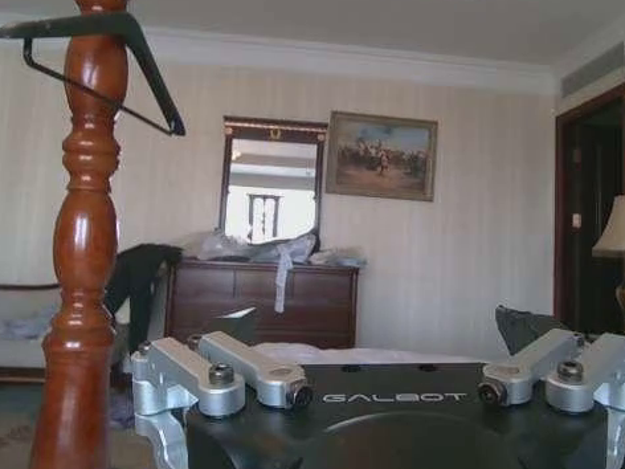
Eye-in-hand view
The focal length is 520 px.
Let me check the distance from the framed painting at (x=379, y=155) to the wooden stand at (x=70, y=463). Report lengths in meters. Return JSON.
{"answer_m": 3.36}

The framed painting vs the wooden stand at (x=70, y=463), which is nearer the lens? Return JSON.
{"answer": "wooden stand"}

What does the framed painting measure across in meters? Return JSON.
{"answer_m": 0.81}

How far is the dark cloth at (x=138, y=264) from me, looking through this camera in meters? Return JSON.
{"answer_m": 2.82}

